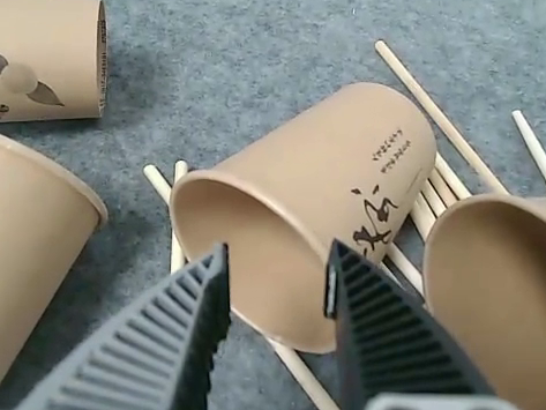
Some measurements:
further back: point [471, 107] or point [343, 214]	Point [471, 107].
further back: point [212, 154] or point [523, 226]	Point [212, 154].
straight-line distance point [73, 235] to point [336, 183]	0.078 meters.
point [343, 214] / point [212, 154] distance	0.098 meters.
